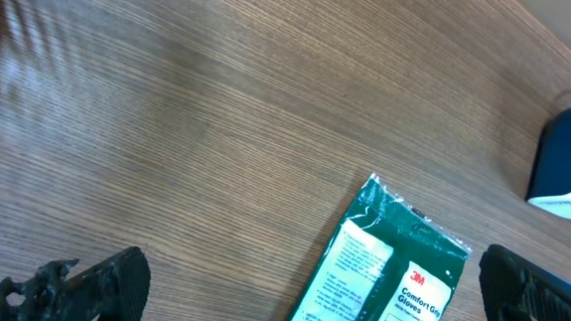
What's the sideways correction so the jaws line up with the packet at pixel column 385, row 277? Use inches. Use a full sentence.
=> Lining my fingers up with the packet takes a sideways move of 2.3 inches to the right.
Would moving the gripper 3.3 inches in its pointing direction leave it still before the packet?
=> yep
